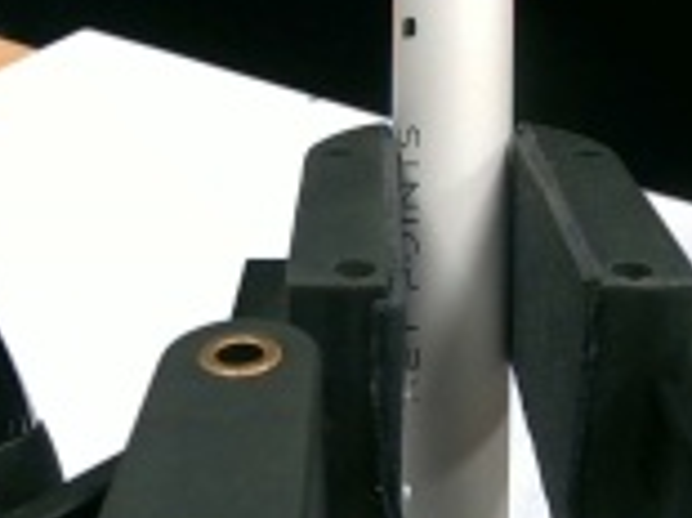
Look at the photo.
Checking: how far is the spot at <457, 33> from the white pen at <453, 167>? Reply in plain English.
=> 0.012 m or so.
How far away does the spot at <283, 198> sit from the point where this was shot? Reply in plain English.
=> That's 0.374 m.
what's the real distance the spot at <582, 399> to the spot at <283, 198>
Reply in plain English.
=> ~0.300 m
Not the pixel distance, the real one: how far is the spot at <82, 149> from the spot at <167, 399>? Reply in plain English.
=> Around 0.339 m, point to point.
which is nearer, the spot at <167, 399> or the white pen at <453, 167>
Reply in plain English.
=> I'd say the spot at <167, 399>.
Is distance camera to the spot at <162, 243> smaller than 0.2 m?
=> no
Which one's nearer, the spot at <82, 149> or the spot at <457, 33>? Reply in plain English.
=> It's the spot at <457, 33>.
